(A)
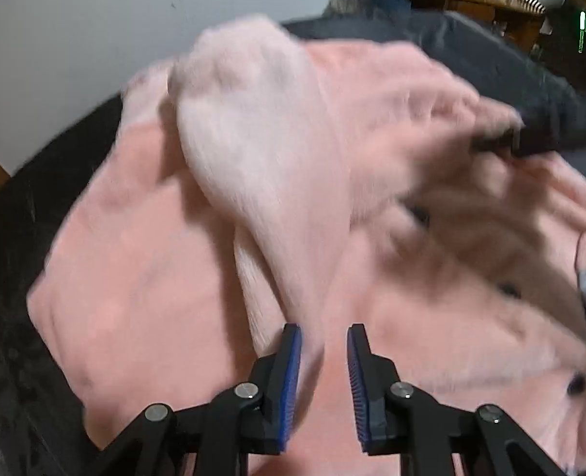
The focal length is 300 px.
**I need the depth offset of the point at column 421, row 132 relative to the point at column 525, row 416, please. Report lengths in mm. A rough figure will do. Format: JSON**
{"estimate_mm": 72}

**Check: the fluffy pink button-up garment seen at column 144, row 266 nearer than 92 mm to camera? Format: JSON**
{"estimate": false}

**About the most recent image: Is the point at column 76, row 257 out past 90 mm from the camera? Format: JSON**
{"estimate": true}

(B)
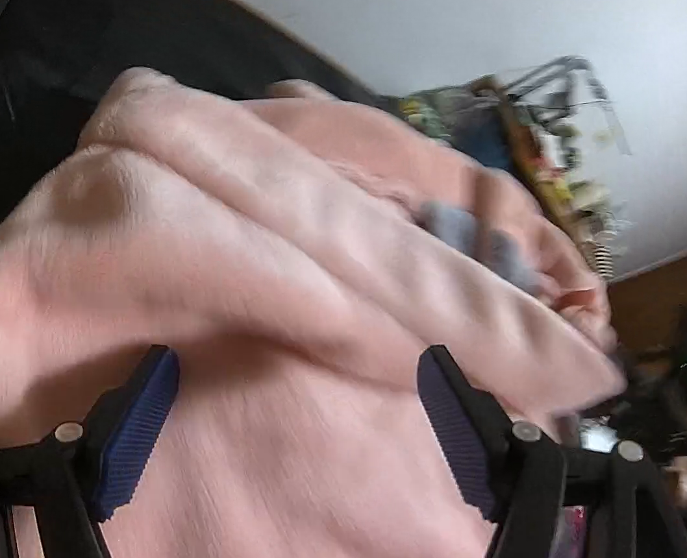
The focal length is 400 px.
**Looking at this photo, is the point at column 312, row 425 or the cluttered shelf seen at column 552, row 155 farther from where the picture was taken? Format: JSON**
{"estimate": "cluttered shelf seen at column 552, row 155"}

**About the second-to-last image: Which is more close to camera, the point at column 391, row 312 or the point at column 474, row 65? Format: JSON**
{"estimate": "point at column 391, row 312"}

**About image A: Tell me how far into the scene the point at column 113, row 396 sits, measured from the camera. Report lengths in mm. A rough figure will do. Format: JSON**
{"estimate_mm": 119}

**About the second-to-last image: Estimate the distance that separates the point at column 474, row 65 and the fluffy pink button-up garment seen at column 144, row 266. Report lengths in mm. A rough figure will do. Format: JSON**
{"estimate_mm": 472}

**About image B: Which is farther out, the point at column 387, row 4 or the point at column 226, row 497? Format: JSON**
{"estimate": "point at column 387, row 4"}

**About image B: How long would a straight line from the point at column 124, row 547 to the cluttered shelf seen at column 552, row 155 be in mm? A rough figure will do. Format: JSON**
{"estimate_mm": 1494}

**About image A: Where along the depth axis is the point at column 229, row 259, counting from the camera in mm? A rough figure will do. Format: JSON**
{"estimate_mm": 150}

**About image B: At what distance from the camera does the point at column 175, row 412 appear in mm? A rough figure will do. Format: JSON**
{"estimate_mm": 106}

